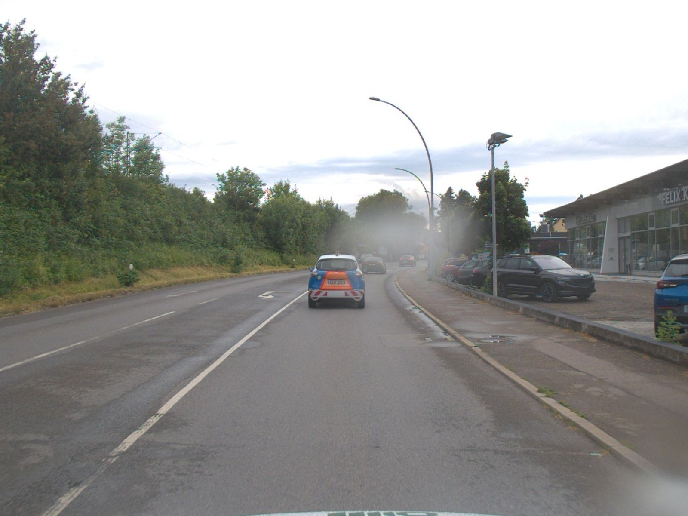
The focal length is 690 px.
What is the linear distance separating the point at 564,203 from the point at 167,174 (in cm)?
3025

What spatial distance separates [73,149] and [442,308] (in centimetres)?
1852

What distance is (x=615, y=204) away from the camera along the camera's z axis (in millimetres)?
45606

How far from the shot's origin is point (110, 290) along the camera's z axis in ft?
81.9

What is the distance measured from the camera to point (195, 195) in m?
54.1

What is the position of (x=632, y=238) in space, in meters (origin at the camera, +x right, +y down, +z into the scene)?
(17.85, -1.17, 42.86)

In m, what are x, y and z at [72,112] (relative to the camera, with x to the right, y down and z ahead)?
(-11.44, -5.87, 29.28)

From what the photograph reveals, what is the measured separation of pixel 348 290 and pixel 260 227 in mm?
49930

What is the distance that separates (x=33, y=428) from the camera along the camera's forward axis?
6.10 m

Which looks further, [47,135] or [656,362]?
[47,135]

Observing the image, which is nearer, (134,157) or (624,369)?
(624,369)

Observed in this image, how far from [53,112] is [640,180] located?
30.0 metres

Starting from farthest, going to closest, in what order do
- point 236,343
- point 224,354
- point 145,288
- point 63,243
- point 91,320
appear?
point 145,288 → point 63,243 → point 91,320 → point 236,343 → point 224,354

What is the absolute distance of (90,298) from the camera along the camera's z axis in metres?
22.8

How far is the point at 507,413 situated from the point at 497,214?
21.9 metres

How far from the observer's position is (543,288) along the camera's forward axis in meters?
24.7

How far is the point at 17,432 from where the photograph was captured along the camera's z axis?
5.87 meters

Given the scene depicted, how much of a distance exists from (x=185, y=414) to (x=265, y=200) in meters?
65.5

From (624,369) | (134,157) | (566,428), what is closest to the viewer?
(566,428)

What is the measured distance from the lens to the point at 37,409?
22.5 ft

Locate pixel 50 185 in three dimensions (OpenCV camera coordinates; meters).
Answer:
(-11.75, -2.77, 27.87)

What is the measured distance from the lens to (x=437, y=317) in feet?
53.9

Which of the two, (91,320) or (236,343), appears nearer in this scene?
(236,343)
